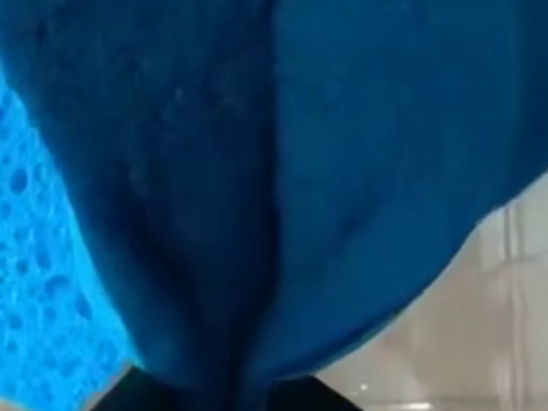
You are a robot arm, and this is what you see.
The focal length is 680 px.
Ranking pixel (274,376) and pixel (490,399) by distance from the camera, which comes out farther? Pixel (490,399).
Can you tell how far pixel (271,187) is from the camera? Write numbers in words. Nine centimetres.
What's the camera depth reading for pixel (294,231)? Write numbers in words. Nine centimetres.
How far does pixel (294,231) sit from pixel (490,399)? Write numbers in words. Nine centimetres.
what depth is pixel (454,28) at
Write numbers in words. Ten centimetres.
